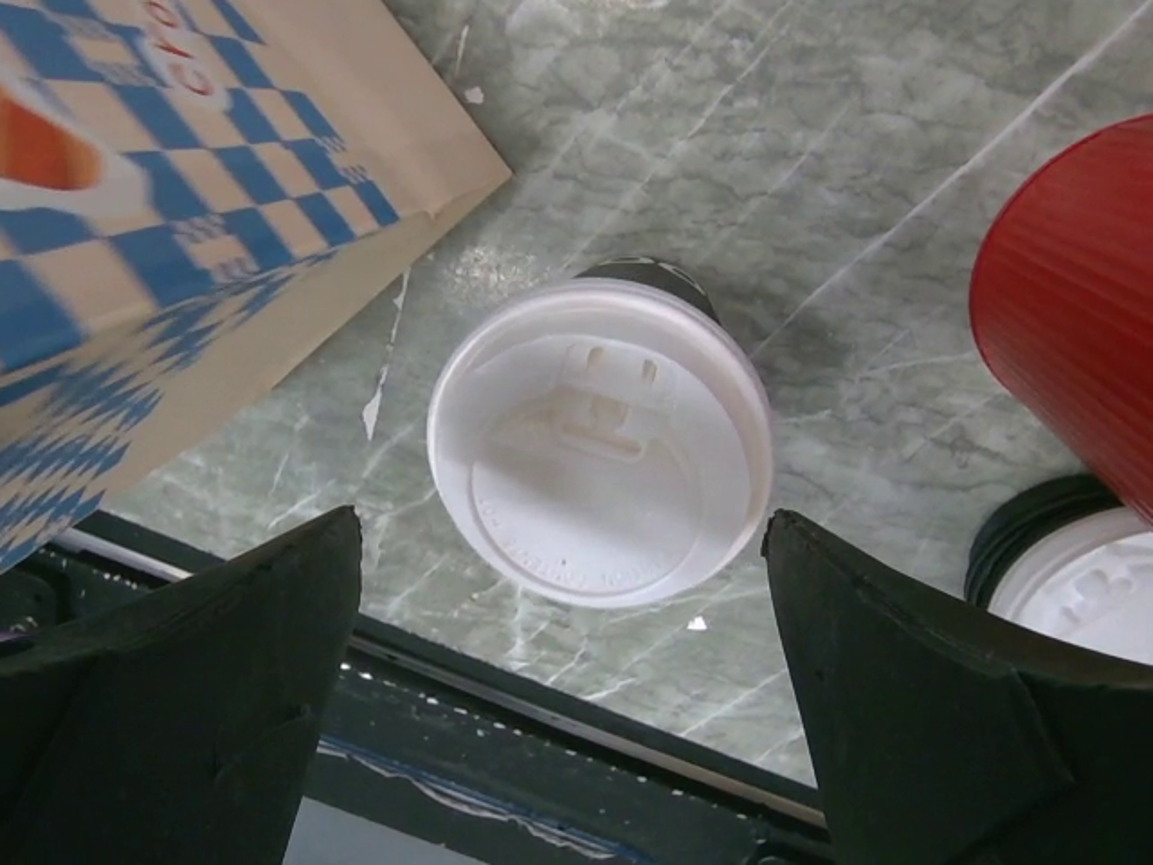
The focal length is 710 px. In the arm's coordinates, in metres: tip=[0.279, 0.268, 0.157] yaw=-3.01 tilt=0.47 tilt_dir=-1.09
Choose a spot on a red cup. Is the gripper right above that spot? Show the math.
Red cup: pixel (1063, 274)
Where the gripper would land: (584, 468)
Gap right in the image ≈ 0.120 m
Gap up in the image ≈ 0.037 m
Image right, in the arm's axes = (cos(yaw), sin(yaw)) = (cos(-3.01), sin(-3.01)) = (-0.991, -0.131)
Image up, in the arm's axes = (-sin(yaw), cos(yaw)) = (0.131, -0.991)
Move = gap right × image right + gap up × image up = 0.120 × (-0.991, -0.131) + 0.037 × (0.131, -0.991) = (-0.114, -0.052) m
Goal = tip + move = (0.279, 0.268) + (-0.114, -0.052) = (0.165, 0.216) m
Length of the move = √((-0.114)² + (-0.052)²) = 0.125 m
Lined up (within 0.02 m)? 0.125 ≥ 0.02, so no
